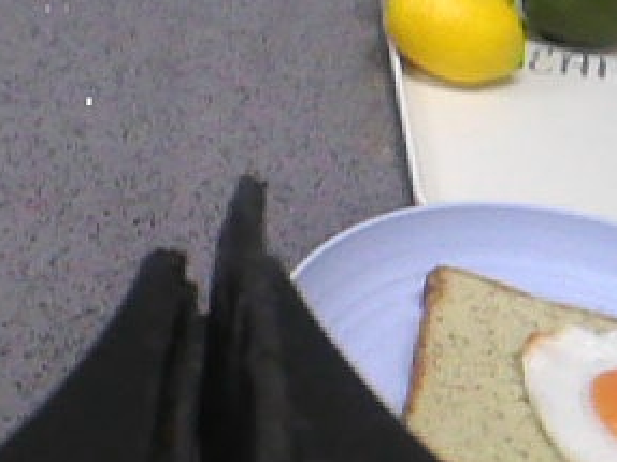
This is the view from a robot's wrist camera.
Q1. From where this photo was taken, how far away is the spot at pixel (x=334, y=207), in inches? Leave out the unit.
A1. 19.1

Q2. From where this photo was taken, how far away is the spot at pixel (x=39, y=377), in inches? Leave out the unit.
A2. 15.0

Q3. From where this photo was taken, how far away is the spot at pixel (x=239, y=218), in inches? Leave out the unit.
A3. 5.1

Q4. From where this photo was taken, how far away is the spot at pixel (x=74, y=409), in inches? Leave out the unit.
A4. 3.4

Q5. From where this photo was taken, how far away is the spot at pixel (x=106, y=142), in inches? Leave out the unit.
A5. 19.7

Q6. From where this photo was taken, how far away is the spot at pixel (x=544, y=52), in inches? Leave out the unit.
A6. 24.9

